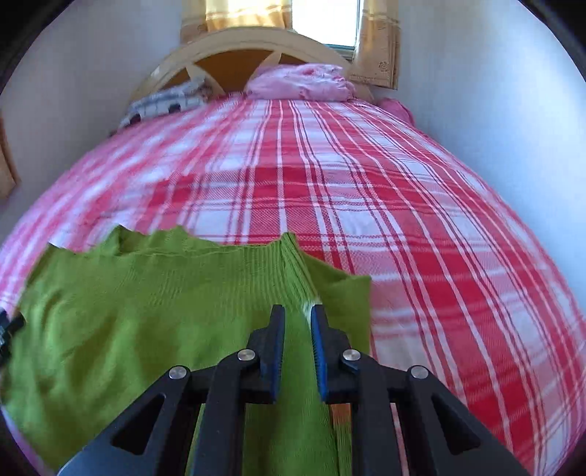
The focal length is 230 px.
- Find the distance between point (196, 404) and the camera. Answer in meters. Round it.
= 0.06
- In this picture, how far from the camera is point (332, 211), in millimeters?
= 259
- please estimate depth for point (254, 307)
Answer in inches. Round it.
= 6
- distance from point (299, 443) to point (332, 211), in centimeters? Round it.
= 23
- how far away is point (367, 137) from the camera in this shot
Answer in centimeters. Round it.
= 48
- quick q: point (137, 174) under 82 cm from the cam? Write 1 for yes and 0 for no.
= 1
